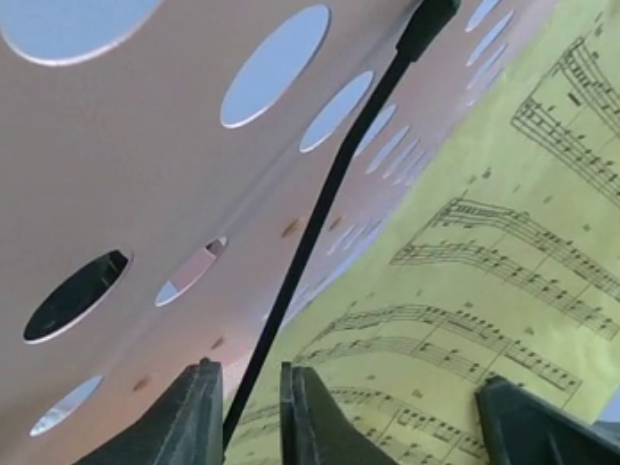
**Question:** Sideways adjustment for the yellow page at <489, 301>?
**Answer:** The lateral offset of the yellow page at <489, 301> from the gripper fingertips is 7.9 cm to the right.

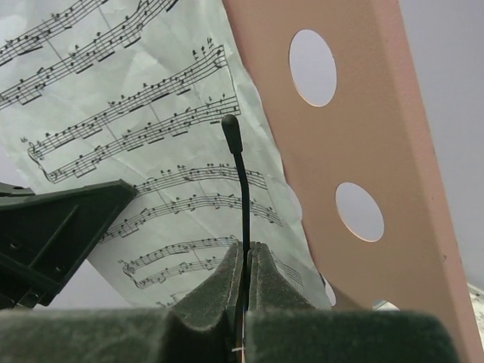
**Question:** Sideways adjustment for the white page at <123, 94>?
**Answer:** The lateral offset of the white page at <123, 94> from the gripper fingertips is 7.3 cm to the left.

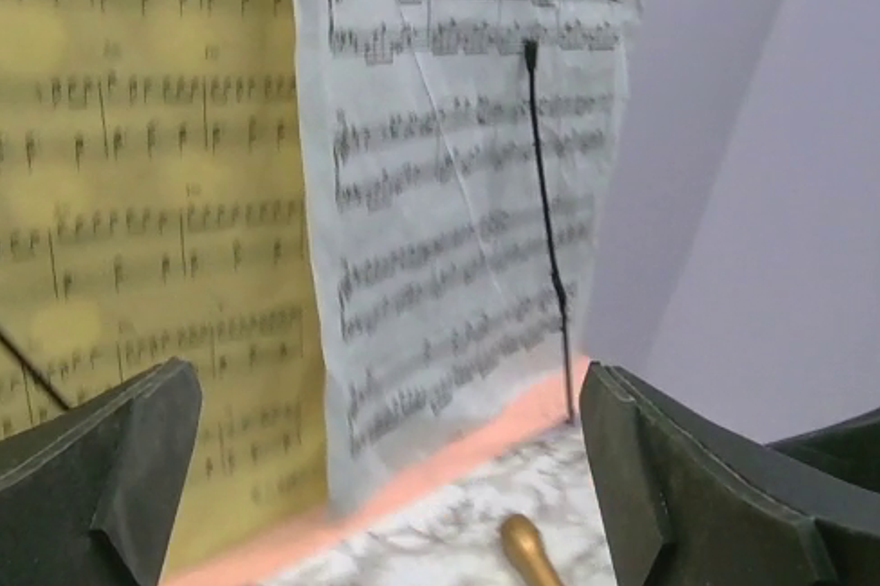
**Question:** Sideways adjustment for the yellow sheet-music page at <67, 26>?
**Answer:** The lateral offset of the yellow sheet-music page at <67, 26> from the gripper fingertips is 8.7 cm to the left.

